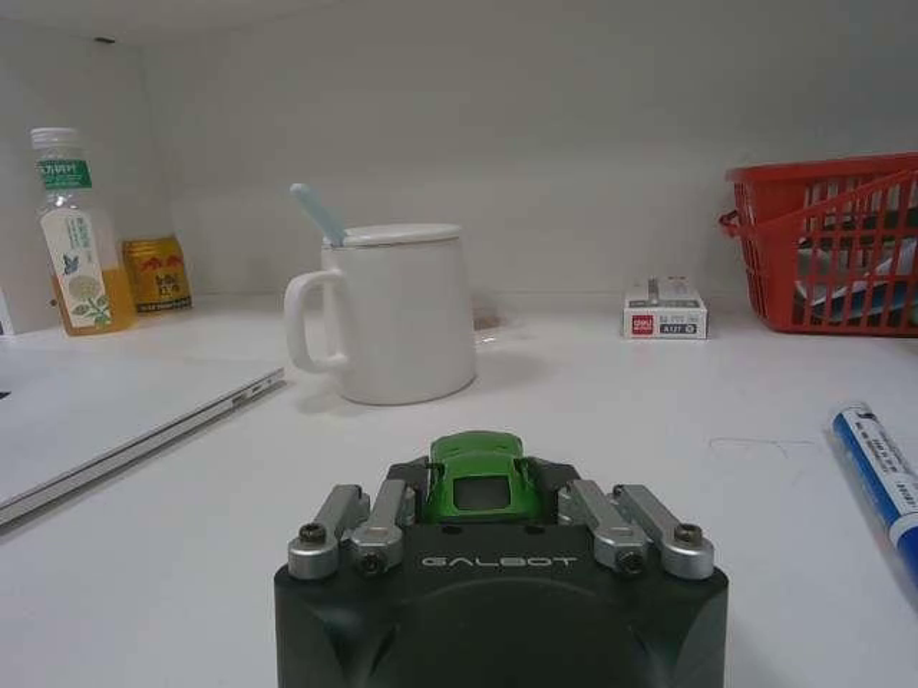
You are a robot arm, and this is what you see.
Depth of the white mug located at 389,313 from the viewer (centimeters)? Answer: 30 centimeters.
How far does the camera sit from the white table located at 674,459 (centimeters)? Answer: 24 centimeters.
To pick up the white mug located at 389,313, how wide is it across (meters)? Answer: 0.10 meters.
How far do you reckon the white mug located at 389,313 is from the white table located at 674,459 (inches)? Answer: 6 inches.
